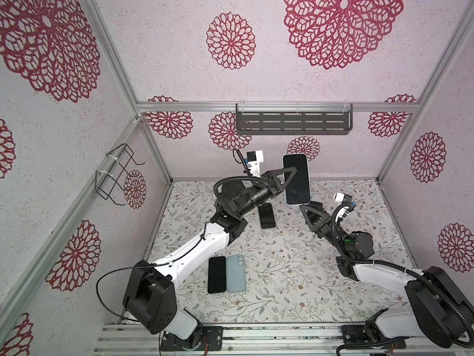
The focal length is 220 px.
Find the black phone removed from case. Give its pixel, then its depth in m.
(217, 266), 0.910 m
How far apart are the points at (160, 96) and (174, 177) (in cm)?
45.3
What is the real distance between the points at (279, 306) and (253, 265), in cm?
18.8
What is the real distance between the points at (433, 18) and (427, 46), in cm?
8.0
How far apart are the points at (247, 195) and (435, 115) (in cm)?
84.9
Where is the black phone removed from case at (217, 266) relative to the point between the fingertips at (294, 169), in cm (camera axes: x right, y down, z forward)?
-28.1, 35.6, 26.0
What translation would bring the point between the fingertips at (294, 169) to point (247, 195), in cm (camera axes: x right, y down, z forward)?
-13.1, 7.7, -8.4
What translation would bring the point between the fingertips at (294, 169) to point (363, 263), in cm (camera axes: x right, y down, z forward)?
18.1, 26.2, -3.9
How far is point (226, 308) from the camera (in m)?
0.823
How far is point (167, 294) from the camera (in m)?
0.422
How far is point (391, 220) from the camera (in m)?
1.074
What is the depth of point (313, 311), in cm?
81.7
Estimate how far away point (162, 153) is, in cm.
114.1
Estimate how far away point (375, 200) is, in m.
1.153
